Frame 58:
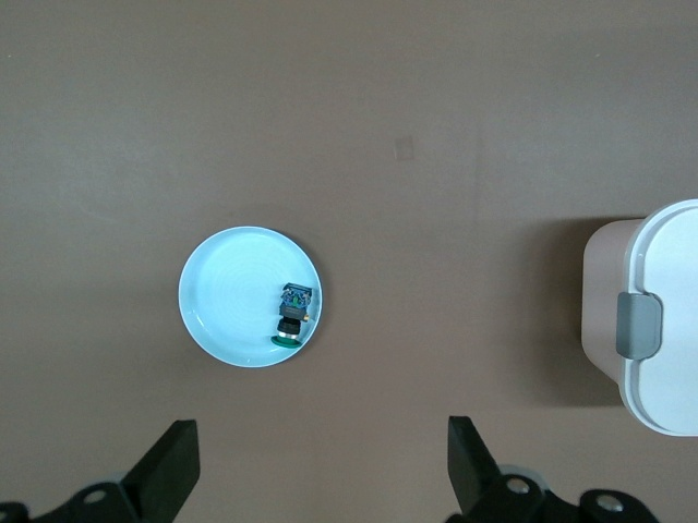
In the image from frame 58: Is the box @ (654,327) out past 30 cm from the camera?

yes

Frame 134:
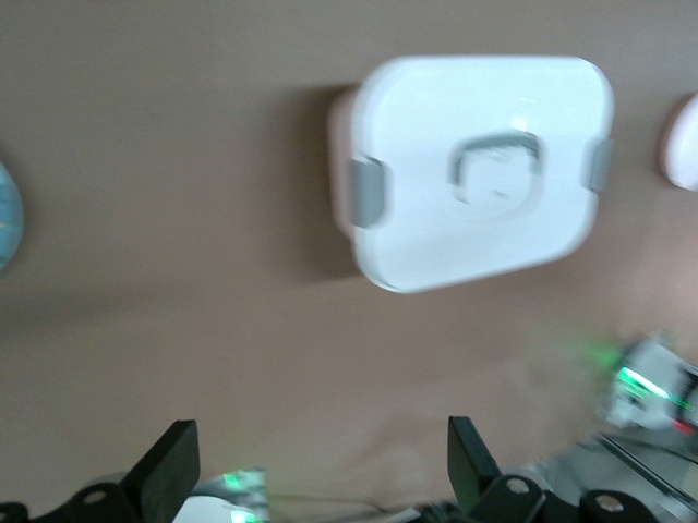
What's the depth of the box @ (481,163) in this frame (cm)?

45.4 cm

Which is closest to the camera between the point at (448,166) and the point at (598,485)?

the point at (448,166)

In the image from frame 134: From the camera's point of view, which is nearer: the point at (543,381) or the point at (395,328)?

the point at (395,328)

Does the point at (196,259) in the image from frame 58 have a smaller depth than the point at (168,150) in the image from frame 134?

no

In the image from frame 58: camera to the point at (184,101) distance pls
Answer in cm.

53.2 cm

